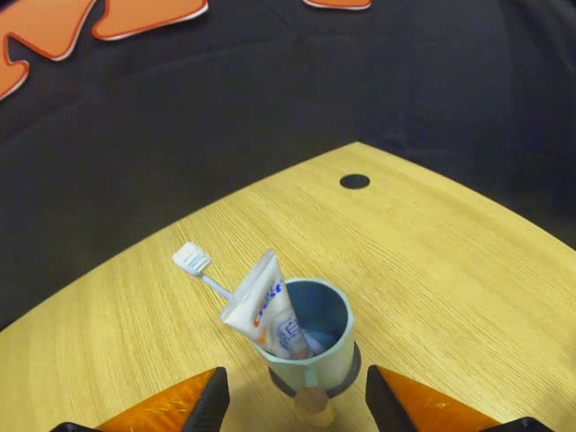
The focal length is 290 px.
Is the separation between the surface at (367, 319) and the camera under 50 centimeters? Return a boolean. True
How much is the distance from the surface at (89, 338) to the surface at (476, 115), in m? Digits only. 0.707
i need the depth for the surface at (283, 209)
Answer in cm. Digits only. 39.6
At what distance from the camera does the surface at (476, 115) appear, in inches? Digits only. 16.0
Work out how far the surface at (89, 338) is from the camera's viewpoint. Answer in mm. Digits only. 269
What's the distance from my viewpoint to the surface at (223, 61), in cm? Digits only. 28.6
